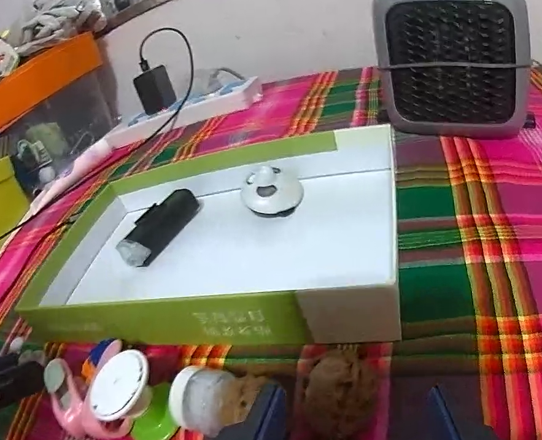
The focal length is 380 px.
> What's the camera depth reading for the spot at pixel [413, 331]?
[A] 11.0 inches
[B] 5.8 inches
[B]
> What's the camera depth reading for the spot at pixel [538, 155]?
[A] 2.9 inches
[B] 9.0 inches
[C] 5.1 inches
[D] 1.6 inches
[B]
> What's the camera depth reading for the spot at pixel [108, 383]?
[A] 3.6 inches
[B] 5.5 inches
[B]
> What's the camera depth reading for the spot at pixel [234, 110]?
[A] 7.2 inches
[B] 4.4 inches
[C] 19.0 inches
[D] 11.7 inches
[C]
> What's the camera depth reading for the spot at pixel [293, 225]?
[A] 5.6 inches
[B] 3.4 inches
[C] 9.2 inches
[C]
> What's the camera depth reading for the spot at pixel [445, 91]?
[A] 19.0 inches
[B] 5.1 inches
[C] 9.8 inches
[C]
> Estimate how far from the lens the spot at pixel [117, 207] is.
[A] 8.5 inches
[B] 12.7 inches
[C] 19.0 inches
[B]
